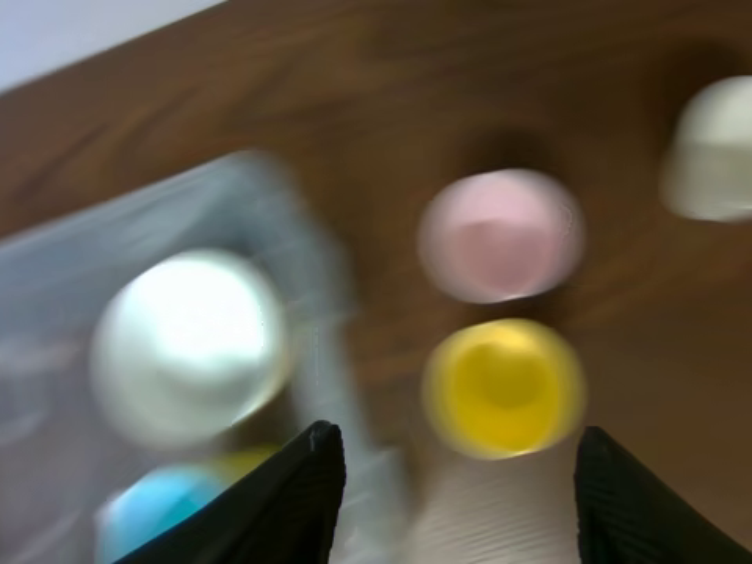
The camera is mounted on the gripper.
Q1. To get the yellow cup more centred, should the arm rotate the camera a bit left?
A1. no

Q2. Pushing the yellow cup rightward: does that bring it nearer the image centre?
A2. no

